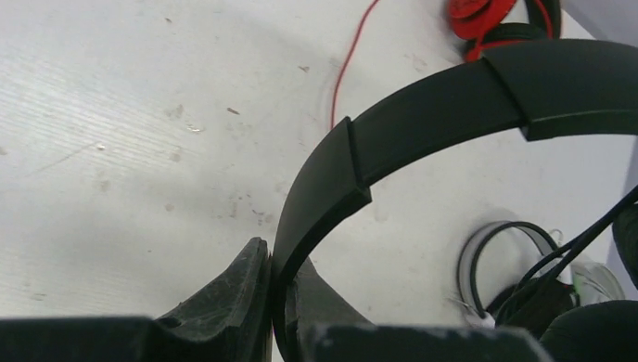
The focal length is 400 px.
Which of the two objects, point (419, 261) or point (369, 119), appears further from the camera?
point (419, 261)

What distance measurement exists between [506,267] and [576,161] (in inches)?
8.94

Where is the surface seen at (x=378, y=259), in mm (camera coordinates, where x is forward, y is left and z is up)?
(479, -71, -94)

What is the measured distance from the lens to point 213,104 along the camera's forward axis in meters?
0.380

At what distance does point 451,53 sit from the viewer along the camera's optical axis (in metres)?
0.532

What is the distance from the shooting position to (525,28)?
1.563ft

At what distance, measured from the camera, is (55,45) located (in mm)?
315

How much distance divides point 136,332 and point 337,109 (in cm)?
42.7

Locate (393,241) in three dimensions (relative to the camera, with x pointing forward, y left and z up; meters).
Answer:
(0.489, -0.090, -0.074)

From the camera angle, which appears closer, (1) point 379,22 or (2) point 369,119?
(2) point 369,119

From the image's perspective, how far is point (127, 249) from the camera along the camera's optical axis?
34.2cm

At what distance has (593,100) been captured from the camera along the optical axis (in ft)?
0.227

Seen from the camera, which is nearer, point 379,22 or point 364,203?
point 364,203

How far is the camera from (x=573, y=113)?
0.222 feet

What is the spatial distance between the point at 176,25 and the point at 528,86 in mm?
357

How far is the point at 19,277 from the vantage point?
30.1cm

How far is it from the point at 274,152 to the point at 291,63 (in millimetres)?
94

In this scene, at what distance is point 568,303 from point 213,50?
518 mm

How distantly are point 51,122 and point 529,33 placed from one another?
49.7 cm

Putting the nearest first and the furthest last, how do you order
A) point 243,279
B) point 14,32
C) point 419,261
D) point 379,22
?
point 243,279 < point 14,32 < point 379,22 < point 419,261

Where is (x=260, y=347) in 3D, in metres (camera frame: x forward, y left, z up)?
(0.088, 0.013, -0.037)

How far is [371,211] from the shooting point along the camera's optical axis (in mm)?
473

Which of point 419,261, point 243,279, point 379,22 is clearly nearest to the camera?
point 243,279
